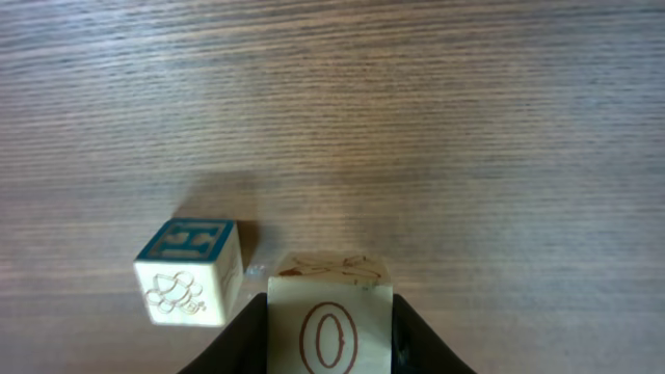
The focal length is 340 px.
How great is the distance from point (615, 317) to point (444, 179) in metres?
0.116

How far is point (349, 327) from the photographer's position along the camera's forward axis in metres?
0.082

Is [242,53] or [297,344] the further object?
[242,53]

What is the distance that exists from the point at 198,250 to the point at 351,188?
63 millimetres

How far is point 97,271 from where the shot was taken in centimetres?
16.0

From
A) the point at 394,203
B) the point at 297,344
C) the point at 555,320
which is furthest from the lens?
the point at 555,320

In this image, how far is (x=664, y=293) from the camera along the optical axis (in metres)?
0.153

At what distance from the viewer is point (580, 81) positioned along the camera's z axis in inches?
4.55

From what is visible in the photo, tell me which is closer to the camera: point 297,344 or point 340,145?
point 297,344

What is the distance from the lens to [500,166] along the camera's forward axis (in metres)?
0.130

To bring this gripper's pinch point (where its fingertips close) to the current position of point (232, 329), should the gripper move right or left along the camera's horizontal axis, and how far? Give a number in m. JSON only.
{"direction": "left", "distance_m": 0.020}

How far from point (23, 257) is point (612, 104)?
0.256 metres

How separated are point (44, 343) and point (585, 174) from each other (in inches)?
10.93

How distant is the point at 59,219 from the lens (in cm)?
14.8

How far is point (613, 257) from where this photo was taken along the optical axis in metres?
0.146

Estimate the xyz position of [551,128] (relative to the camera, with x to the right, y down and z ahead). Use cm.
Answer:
(8.2, -2.1, 12.3)

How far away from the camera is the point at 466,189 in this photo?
13.4 cm

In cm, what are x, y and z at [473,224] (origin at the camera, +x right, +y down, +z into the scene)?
(6.0, 1.6, 14.1)

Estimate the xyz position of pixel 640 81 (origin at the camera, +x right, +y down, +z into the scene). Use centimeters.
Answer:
(10.7, -3.6, 11.5)

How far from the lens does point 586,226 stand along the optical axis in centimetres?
14.0

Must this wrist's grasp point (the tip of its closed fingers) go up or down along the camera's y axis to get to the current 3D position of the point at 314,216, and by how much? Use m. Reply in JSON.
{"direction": "up", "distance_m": 0.022}

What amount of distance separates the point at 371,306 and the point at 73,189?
13.5 centimetres

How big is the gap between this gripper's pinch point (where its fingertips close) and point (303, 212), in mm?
53

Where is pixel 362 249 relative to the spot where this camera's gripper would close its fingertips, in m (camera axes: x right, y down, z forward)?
(0.015, -0.007, 0.054)

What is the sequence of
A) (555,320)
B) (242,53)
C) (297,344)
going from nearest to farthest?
(297,344) < (242,53) < (555,320)

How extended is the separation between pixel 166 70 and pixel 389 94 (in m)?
0.079

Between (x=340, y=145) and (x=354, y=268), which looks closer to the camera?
(x=354, y=268)
